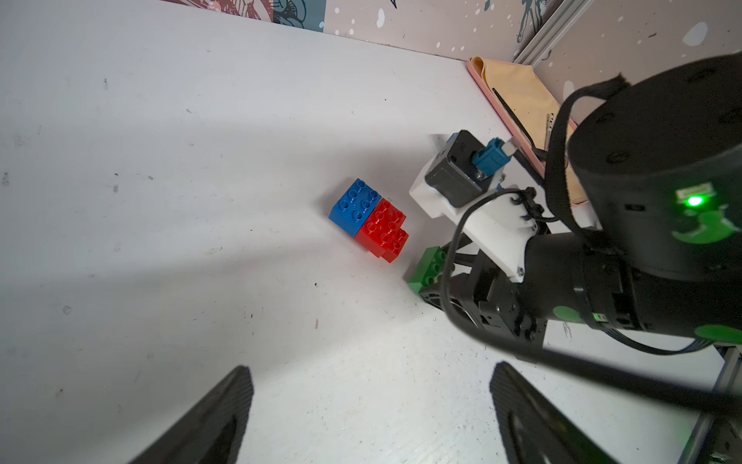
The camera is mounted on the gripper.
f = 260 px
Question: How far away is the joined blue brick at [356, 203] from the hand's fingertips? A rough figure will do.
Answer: 19 cm

